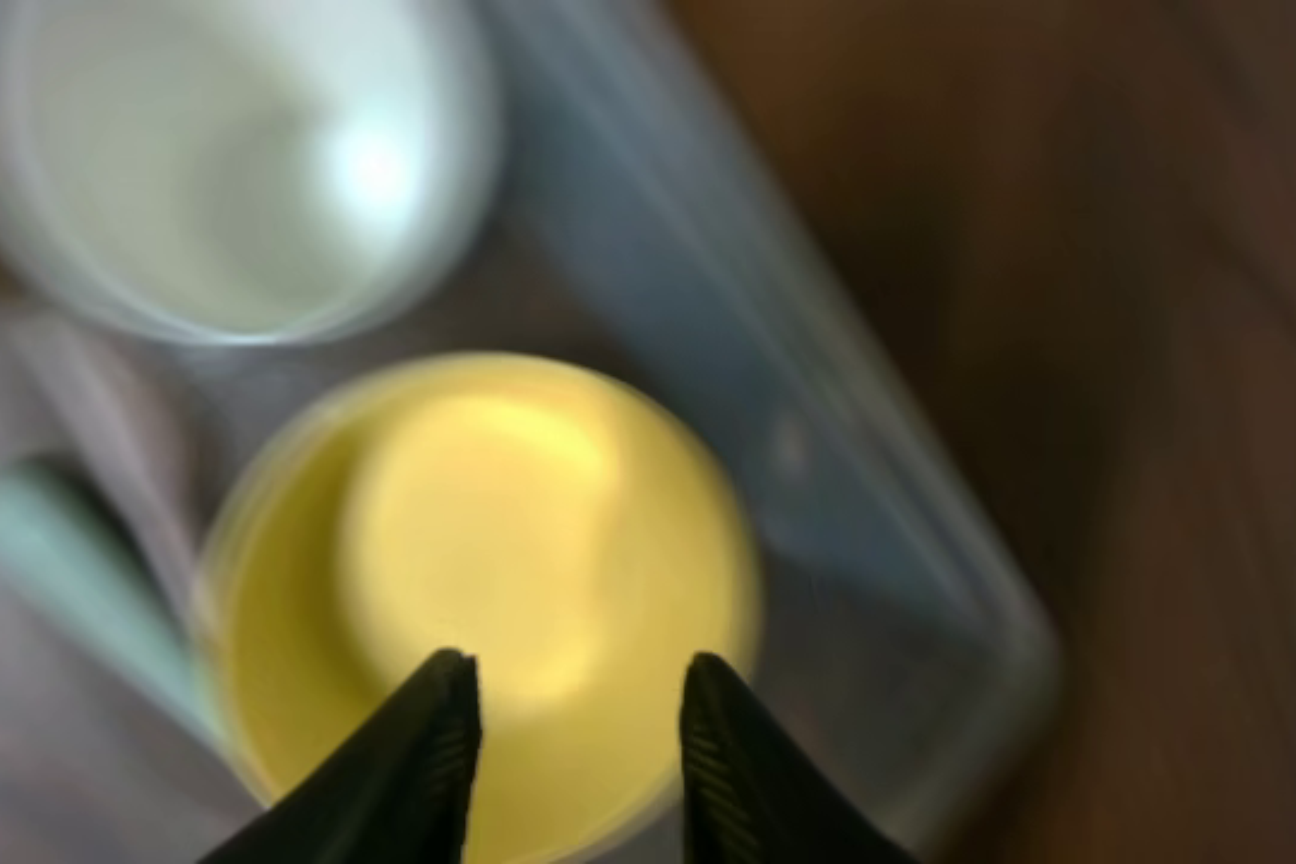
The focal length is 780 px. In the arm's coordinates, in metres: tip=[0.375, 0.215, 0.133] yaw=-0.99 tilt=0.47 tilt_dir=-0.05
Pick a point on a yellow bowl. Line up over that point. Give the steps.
Yellow bowl: pixel (421, 550)
Where the gripper would land: (444, 532)
Gap right in the picture ≈ -0.006 m
Gap up in the picture ≈ -0.005 m
Picture right, in the arm's axes = (cos(yaw), sin(yaw)) = (cos(-0.99), sin(-0.99)) = (0.549, -0.836)
Picture up, in the arm's axes = (-sin(yaw), cos(yaw)) = (0.836, 0.549)
Move = gap right · picture right + gap up · picture up = -0.006 · (0.549, -0.836) + (-0.005) · (0.836, 0.549) = (-0.007, 0.002) m
Goal = tip + move = (0.375, 0.215) + (-0.007, 0.002) = (0.368, 0.217) m
Length of the move = √((-0.007)² + 0.002²) = 0.007 m
Lined up to begin with (within 0.02 m)? 0.007 < 0.02, so yes
